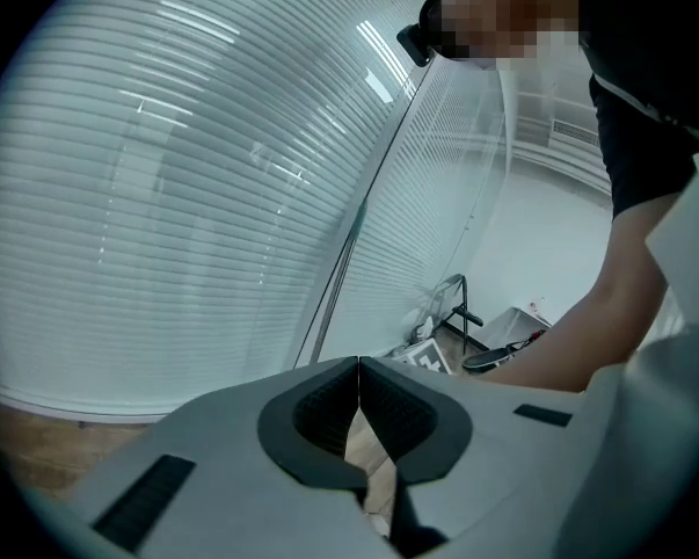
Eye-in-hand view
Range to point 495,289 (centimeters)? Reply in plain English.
From the lens, point 495,289 is about 184.7 centimeters away.
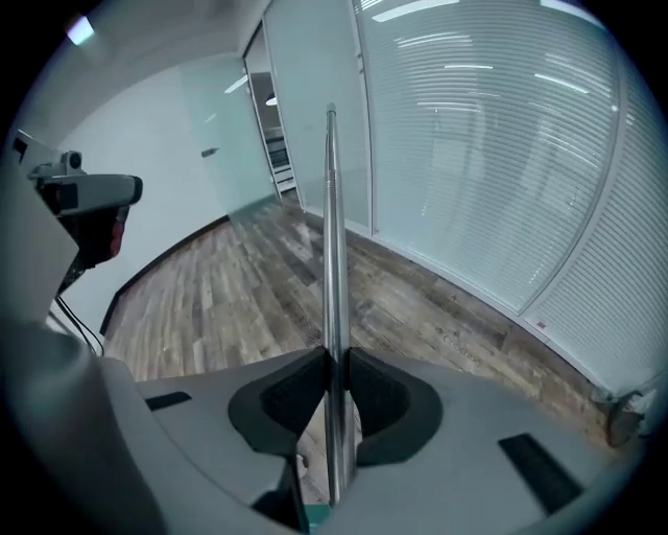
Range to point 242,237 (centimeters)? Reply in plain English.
From the lens, point 242,237 is about 156.1 centimeters away.
